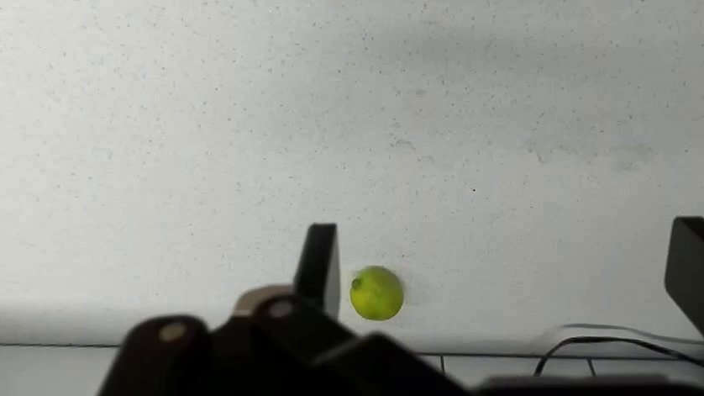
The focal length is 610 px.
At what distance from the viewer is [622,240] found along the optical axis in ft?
2.299

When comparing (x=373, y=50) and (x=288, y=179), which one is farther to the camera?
(x=288, y=179)

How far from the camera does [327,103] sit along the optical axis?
600mm

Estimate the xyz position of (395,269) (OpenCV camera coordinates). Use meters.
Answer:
(0.053, 0.085, 0.737)

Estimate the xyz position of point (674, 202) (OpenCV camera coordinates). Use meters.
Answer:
(0.359, 0.005, 0.664)

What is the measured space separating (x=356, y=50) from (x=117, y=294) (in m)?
0.441

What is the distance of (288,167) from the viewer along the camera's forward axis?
2.132 feet

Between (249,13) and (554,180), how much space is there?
0.356 metres

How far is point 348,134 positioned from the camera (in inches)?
24.48

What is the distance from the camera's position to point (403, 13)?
54.0 centimetres

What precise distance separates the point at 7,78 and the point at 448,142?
42.8cm

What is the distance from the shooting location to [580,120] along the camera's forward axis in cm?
60.3

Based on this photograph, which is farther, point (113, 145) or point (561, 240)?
point (561, 240)

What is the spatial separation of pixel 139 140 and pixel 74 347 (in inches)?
13.98

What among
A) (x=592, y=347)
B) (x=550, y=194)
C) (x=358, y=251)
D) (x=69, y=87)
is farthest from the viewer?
(x=592, y=347)

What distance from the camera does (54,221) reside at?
705 mm

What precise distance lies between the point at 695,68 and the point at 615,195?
0.159 m

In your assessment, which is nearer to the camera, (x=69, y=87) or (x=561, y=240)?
(x=69, y=87)

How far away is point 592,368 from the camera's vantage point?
820mm

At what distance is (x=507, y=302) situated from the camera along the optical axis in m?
0.768

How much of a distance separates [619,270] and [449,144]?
285 mm

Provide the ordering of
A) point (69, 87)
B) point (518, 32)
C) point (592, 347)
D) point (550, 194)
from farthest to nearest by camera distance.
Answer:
point (592, 347)
point (550, 194)
point (69, 87)
point (518, 32)

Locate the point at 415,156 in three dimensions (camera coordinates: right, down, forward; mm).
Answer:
(67, -43, 636)
